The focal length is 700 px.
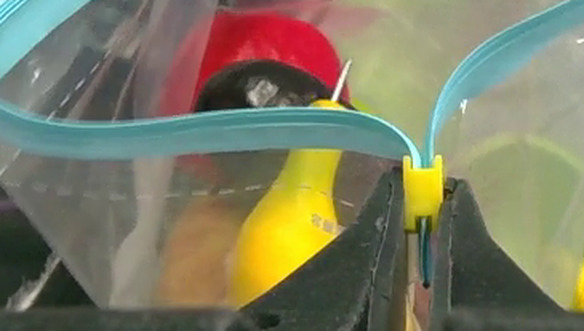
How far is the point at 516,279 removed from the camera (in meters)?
0.09

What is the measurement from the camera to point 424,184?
131 mm

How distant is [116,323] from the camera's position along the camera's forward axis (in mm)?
38

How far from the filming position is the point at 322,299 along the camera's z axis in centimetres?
8.6

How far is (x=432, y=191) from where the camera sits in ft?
0.42
